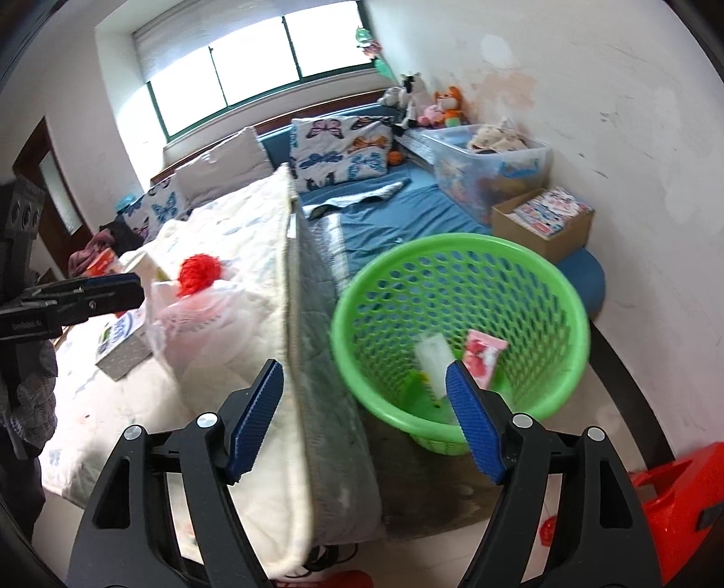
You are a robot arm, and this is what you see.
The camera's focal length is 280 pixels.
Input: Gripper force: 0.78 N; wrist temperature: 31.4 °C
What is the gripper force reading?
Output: It is 0.78 N.
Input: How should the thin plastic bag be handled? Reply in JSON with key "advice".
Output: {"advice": "Grip it gently by the gathered plastic and lift slowly so it doesn't tear."}
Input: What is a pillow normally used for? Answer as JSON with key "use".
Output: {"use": "resting the head or back on"}
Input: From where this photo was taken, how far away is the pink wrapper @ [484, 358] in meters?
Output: 0.392 metres
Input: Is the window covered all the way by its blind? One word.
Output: No
